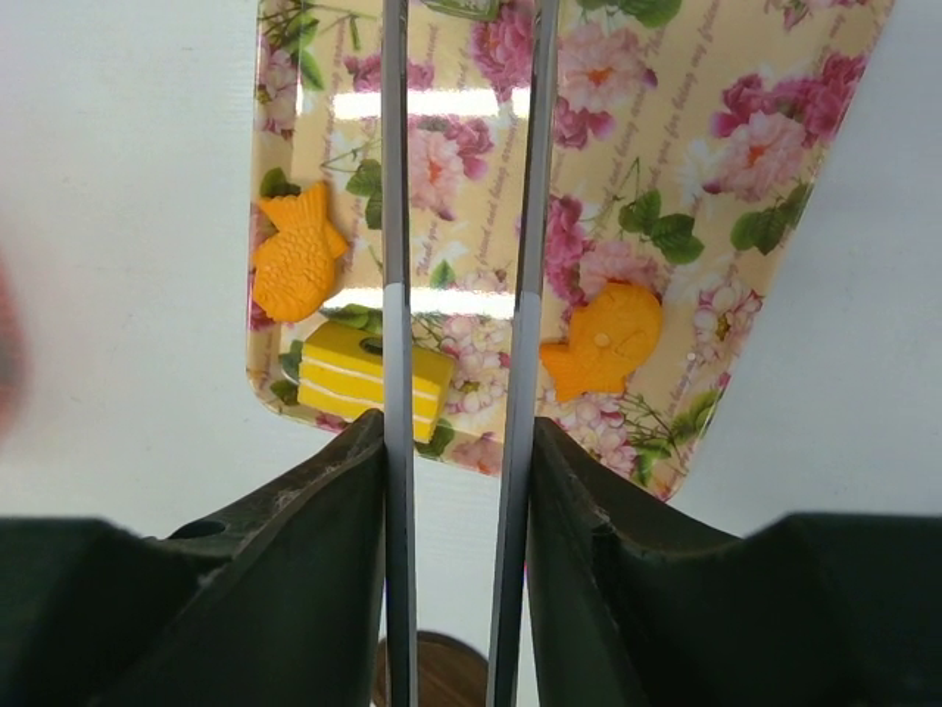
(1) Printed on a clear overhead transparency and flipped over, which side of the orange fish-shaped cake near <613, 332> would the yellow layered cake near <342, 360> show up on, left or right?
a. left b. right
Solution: b. right
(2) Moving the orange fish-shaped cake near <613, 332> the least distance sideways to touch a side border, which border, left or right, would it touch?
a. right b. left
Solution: a. right
